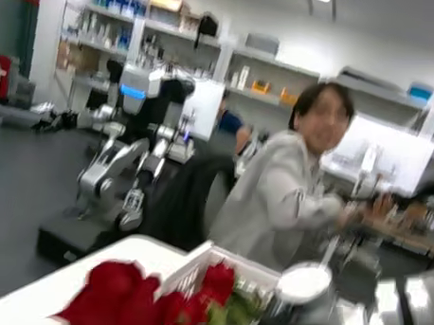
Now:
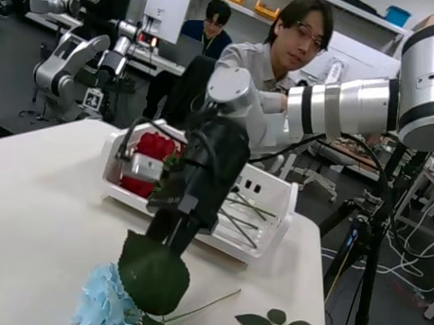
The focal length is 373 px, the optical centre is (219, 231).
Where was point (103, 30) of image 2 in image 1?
[143, 135]
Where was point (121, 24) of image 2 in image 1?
[160, 129]
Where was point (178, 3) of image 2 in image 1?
[211, 103]
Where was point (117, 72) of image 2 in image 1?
[155, 174]
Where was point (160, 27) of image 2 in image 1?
[194, 125]
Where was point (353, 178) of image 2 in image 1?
[396, 250]
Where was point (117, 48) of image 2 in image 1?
[155, 151]
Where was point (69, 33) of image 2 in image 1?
[112, 140]
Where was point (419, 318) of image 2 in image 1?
out of view
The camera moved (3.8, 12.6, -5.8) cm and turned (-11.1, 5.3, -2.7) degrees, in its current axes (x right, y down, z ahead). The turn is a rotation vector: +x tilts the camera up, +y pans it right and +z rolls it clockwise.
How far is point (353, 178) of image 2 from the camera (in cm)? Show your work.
In image 1: (396, 250)
Lens distortion: small
Corrected for the turn = (396, 250) rotated by (11.1, -5.3, 2.7) degrees = (357, 185)
Parallax in y = 185 - 178 = 7 px, too small to triangulate
Depth by eye ≈ 525.7 cm
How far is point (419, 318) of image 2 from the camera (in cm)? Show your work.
In image 1: out of view, so can't triangulate
Depth by eye ≈ 248.2 cm
